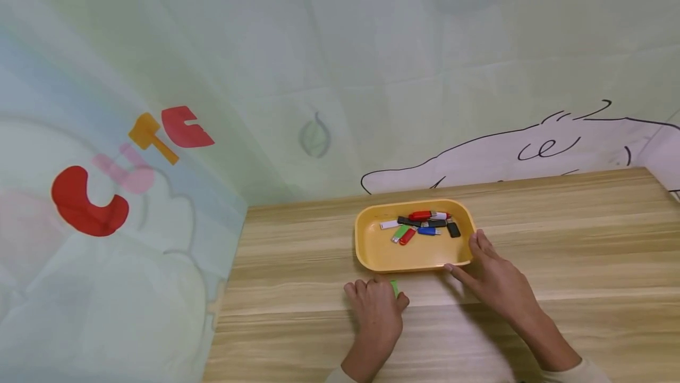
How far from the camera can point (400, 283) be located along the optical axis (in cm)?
53.4

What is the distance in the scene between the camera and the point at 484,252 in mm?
463

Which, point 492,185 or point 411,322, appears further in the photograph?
point 492,185

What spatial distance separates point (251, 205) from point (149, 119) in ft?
1.087

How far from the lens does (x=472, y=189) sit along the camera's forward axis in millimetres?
659

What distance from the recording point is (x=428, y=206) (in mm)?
601

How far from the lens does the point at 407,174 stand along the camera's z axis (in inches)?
24.45

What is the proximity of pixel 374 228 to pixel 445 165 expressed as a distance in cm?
23.3

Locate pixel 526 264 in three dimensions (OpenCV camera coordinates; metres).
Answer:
(0.356, 0.163, 0.525)

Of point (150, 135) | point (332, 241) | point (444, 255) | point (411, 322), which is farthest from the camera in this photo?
point (332, 241)

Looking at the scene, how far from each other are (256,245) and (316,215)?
0.553 ft

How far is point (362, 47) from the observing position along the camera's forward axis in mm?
376

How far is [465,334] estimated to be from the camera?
470 mm

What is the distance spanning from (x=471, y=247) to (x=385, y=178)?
10.03 inches

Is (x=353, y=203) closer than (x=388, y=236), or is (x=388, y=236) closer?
(x=388, y=236)

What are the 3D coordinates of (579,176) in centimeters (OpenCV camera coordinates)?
(54.8, -4.0, 62.2)

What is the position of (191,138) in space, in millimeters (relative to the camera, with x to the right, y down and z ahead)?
(-301, -111, 492)

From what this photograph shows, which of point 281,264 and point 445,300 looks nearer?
point 445,300

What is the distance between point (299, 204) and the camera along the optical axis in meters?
0.701

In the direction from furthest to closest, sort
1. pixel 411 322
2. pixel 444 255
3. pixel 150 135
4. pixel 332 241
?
pixel 332 241 → pixel 444 255 → pixel 411 322 → pixel 150 135

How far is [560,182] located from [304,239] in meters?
0.635

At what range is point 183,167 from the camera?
48.7 cm

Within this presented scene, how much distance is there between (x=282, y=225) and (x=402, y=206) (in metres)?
0.307
